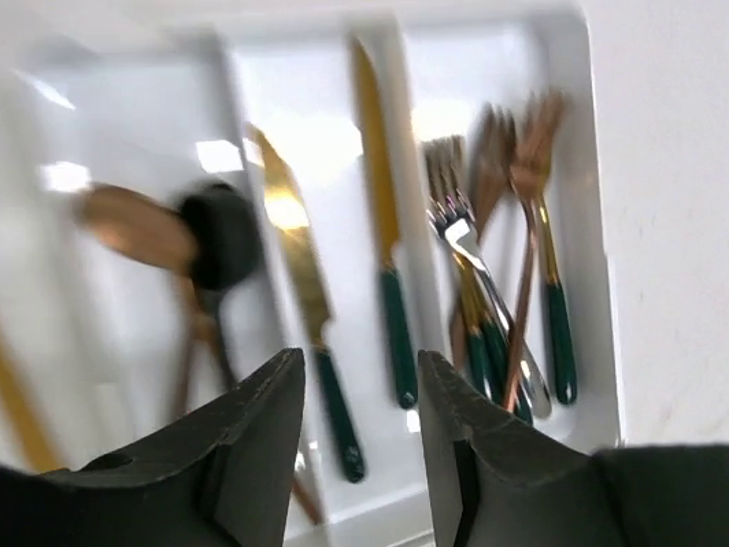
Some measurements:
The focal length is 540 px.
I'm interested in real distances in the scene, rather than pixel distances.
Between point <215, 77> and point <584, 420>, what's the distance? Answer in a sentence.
The direct distance between point <215, 77> and point <584, 420> works out to 29.8 centimetres.
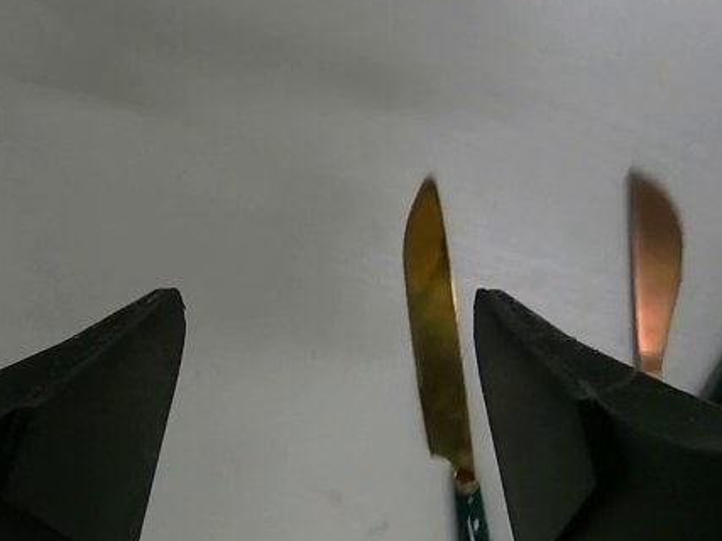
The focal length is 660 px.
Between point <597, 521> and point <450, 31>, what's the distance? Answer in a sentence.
The direct distance between point <597, 521> and point <450, 31> works out to 13.4 centimetres.
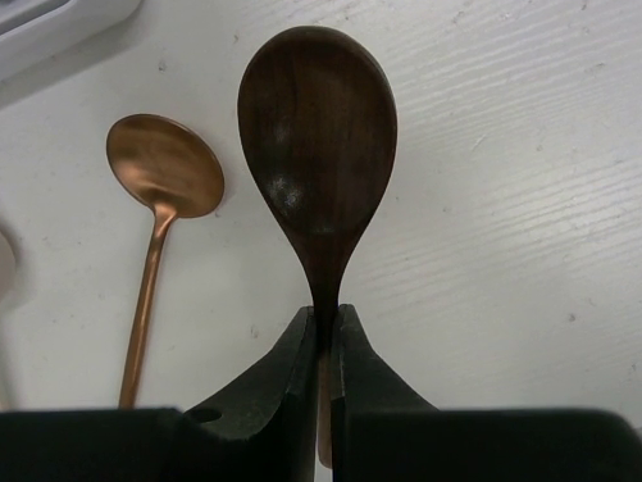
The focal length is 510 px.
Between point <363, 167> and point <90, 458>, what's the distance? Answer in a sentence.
The direct distance between point <363, 167> and point <90, 458> works out to 9.5 centimetres.
